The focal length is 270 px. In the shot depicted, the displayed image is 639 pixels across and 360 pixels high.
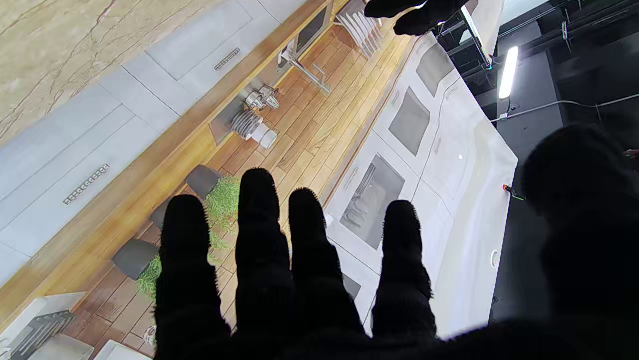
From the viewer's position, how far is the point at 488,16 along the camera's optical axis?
2.090 metres

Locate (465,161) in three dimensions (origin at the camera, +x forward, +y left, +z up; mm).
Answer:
(934, -502, 62)

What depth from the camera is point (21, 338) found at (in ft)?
1.174

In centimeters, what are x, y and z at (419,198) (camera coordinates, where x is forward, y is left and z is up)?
(75.4, -27.6, -5.2)

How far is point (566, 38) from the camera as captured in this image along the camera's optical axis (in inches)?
144.03

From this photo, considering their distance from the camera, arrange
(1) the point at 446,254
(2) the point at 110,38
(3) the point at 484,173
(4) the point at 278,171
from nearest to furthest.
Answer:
(2) the point at 110,38
(4) the point at 278,171
(1) the point at 446,254
(3) the point at 484,173

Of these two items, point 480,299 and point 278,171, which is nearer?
point 278,171

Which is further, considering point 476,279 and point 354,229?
point 476,279

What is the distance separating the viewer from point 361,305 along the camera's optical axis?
59.0 centimetres

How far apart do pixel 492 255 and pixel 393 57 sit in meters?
0.730

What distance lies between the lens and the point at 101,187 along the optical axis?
17.06 inches

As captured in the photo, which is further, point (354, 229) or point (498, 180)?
point (498, 180)

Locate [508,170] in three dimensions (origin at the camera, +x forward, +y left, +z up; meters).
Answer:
(1.111, -0.777, 0.038)

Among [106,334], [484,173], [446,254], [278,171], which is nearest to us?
[106,334]

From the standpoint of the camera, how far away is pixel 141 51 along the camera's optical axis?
47.4 cm

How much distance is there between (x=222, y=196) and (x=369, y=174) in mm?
353

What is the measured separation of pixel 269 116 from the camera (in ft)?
1.980

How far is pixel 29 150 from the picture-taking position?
1.252 ft

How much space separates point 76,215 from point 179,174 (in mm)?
157

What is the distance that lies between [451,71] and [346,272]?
0.874 m

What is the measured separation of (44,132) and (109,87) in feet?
0.376

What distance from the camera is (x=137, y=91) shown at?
1.563 feet

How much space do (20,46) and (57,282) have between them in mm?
322
